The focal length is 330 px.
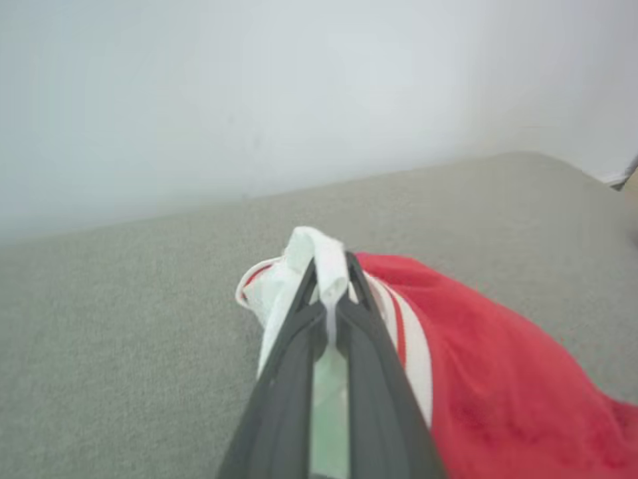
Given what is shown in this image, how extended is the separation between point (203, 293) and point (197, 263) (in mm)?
35

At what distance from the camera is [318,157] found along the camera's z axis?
0.523 m

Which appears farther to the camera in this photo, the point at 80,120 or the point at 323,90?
the point at 323,90

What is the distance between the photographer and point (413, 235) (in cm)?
31.4

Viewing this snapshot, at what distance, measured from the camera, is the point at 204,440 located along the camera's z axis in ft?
0.560

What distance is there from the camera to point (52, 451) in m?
0.161

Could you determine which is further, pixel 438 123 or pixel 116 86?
pixel 438 123

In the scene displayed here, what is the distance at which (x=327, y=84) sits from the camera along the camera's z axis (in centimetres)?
45.7

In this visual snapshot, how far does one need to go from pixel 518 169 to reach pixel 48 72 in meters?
0.588

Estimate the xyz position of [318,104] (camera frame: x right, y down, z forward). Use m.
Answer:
(-0.001, -0.194, 0.471)

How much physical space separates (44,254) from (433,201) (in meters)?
0.385

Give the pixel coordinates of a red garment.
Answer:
(500, 392)

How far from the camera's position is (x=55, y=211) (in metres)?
0.415

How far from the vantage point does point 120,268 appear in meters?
0.264

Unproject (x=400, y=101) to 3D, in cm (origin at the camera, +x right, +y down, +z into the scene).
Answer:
(13.0, -22.1, 51.9)

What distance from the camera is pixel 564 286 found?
27.6 centimetres

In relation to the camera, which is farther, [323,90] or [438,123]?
[438,123]

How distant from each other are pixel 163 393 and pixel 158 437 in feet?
0.081

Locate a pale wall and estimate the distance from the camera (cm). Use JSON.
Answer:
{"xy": [234, 100], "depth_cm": 42.3}
